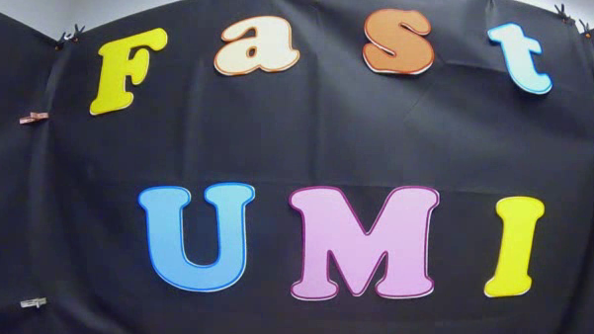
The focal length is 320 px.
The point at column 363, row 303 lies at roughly seventy-one centimetres from the camera.
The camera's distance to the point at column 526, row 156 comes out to seventy-one centimetres.
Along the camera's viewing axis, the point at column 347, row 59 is eighty-three centimetres out.
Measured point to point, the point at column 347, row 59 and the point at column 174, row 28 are fifty-eight centimetres apart.
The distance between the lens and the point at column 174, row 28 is ninety-three centimetres.
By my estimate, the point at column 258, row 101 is eighty-four centimetres from the camera.
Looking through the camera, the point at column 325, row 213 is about seventy-six centimetres away.
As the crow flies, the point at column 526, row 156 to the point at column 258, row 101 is seventy-three centimetres.
